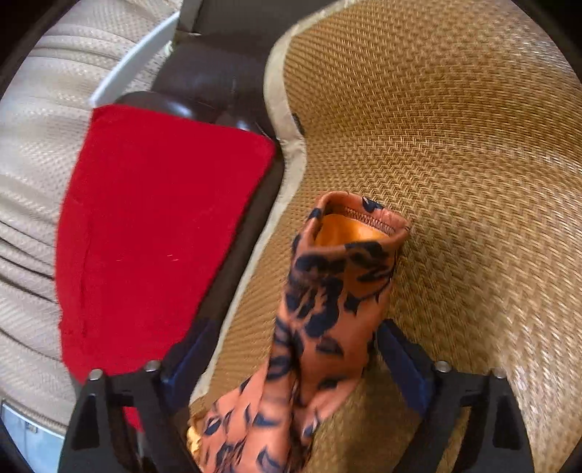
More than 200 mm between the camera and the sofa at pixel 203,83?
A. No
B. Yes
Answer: B
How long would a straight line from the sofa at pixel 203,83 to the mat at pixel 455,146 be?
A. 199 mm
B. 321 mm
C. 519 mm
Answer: C
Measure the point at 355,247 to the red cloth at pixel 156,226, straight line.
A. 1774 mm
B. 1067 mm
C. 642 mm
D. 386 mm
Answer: D
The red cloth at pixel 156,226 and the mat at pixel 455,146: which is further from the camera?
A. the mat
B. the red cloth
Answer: B
